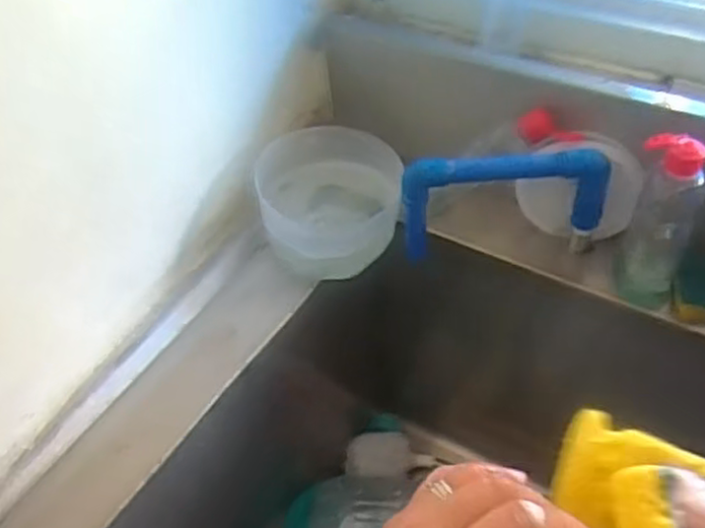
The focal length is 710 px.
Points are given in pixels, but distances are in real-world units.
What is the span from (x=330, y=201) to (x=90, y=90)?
29.4cm

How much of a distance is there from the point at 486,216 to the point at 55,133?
440 millimetres

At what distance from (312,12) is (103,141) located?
0.296 m

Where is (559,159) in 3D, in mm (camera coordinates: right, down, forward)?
(176, -90, 608)

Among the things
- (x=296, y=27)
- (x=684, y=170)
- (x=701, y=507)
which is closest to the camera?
(x=701, y=507)

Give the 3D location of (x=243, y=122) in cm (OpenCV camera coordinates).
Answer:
(-10.7, -13.8, 69.7)

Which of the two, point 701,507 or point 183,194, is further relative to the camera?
point 183,194

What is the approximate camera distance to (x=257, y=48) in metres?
0.674

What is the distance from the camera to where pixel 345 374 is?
936 mm

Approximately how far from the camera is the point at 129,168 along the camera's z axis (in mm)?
578

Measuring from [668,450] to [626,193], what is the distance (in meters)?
0.366

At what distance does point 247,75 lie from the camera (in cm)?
67.7

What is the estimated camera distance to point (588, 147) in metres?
0.631

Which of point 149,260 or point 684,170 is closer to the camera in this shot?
point 684,170

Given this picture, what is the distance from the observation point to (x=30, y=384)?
1.801ft

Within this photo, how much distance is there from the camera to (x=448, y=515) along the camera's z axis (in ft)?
0.962

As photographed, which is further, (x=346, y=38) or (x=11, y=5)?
(x=346, y=38)

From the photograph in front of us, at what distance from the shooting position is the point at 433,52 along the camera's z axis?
2.322 ft

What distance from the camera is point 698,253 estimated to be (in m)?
0.641

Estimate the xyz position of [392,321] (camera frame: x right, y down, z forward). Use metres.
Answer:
(0.050, 0.071, 0.882)

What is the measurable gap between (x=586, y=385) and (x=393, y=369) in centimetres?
24.6

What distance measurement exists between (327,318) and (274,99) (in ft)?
0.846

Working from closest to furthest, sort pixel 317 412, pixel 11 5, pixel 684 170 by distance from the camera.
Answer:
1. pixel 11 5
2. pixel 684 170
3. pixel 317 412
